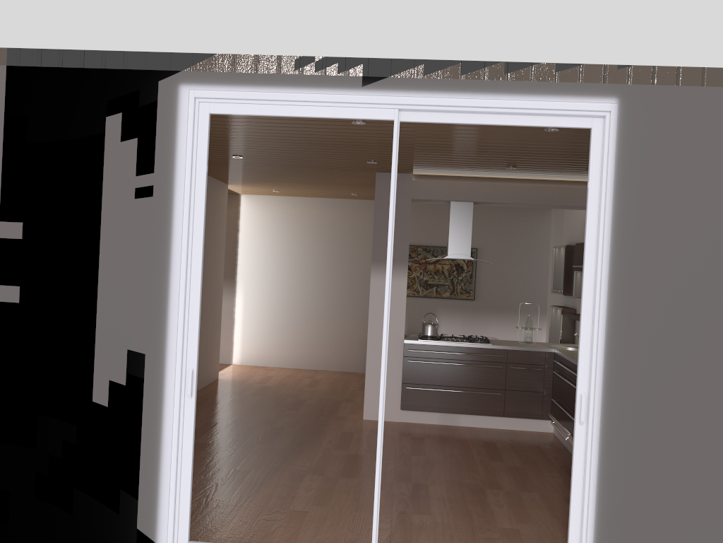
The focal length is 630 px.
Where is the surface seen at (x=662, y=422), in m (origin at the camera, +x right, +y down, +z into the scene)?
(1.57, 0.79, 3.27)

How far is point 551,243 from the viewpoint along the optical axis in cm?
948

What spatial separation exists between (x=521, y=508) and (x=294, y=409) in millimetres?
3290

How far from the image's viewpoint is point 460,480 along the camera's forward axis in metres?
5.03

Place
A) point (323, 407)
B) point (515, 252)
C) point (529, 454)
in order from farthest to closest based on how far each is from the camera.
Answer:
point (515, 252), point (323, 407), point (529, 454)

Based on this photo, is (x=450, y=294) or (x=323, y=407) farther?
(x=450, y=294)

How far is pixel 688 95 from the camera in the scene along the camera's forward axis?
3248 mm

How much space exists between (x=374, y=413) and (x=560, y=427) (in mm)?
2869

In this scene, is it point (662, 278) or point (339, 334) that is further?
point (339, 334)

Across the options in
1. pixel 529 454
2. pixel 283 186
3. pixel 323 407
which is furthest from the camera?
pixel 283 186

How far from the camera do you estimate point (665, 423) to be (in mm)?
3268

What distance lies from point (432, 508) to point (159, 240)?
103 inches

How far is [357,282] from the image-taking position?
980 centimetres

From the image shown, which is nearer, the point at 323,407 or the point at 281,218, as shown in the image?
the point at 323,407

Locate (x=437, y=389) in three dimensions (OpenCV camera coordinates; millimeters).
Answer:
(810, 1255, 6683)

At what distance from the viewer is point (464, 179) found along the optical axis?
678 cm

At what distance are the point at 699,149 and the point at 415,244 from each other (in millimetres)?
6542

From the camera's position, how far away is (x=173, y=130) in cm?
345

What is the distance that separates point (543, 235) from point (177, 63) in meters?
7.23

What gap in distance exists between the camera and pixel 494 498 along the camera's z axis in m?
4.66

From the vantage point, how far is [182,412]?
3.48 m

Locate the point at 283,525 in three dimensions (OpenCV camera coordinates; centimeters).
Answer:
(-50, 162, 400)

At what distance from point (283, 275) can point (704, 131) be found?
7.33 metres
